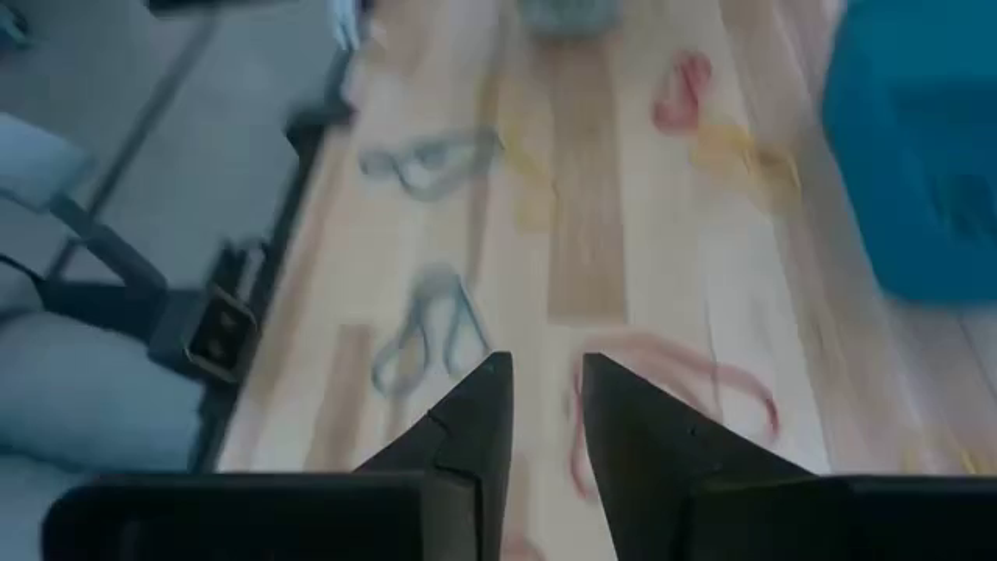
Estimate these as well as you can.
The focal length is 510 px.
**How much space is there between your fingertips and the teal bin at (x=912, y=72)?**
The fingertips are 33 centimeters from the teal bin at (x=912, y=72).

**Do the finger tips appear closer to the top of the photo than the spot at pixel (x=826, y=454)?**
Yes.

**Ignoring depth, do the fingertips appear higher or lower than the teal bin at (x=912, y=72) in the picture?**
The fingertips are lower in the picture.

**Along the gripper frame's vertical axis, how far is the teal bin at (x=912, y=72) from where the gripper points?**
The up/down offset of the teal bin at (x=912, y=72) from the tool axis, in the tool frame, is 7 centimeters up.

